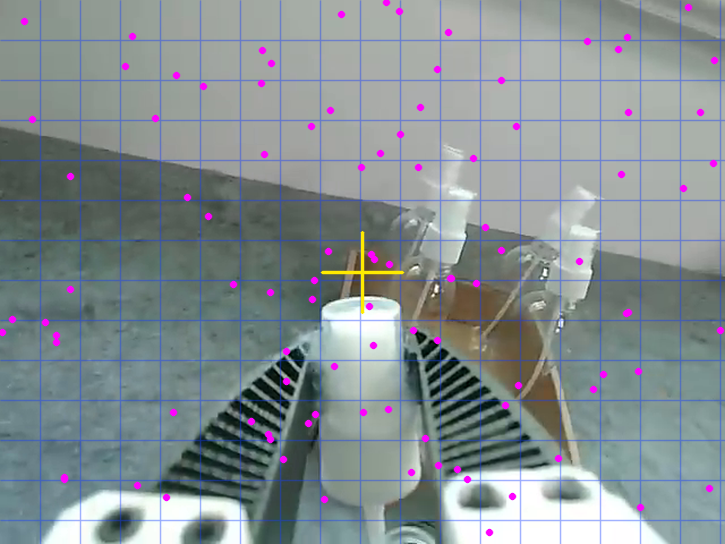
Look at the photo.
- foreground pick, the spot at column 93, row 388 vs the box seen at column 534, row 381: The spot at column 93, row 388
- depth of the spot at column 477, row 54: 17.6 inches
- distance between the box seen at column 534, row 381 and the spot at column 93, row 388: 10.6 inches
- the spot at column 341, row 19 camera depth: 16.5 inches
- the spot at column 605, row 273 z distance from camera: 21.6 inches
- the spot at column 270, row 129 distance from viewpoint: 18.5 inches
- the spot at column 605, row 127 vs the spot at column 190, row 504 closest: The spot at column 190, row 504
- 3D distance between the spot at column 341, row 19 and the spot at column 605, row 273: 14.5 inches
